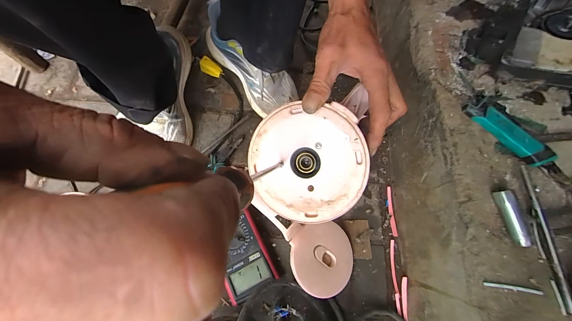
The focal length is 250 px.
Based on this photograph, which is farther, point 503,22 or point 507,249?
point 503,22

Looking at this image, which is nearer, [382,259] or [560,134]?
[560,134]

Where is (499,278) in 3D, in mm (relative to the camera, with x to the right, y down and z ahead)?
(259, 143, 300)

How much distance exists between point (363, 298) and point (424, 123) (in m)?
0.330

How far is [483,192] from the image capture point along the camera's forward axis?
1.100ft

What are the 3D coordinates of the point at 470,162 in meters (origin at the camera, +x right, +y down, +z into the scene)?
(0.260, 0.002, 0.347)

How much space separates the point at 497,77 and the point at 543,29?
0.104 m

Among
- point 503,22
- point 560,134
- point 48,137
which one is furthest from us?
point 503,22

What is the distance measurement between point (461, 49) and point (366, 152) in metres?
0.349

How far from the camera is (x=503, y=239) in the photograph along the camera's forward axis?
1.033 feet

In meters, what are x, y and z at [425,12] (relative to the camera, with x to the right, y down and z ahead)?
(0.270, -0.288, 0.479)

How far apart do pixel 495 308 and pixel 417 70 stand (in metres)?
0.384

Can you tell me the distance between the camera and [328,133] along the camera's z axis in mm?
279

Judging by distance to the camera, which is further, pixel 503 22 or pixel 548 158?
pixel 503 22

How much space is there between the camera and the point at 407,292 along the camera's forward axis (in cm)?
44.7

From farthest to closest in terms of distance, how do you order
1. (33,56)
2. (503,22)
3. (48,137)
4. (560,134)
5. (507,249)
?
1. (33,56)
2. (503,22)
3. (560,134)
4. (507,249)
5. (48,137)

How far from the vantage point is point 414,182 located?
43.9 cm

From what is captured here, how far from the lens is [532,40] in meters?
0.395

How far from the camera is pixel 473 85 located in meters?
0.421

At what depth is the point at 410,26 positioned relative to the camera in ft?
1.618

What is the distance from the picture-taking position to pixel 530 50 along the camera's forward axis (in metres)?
0.385

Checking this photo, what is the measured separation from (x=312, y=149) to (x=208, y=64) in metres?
0.382

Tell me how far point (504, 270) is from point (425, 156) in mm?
184
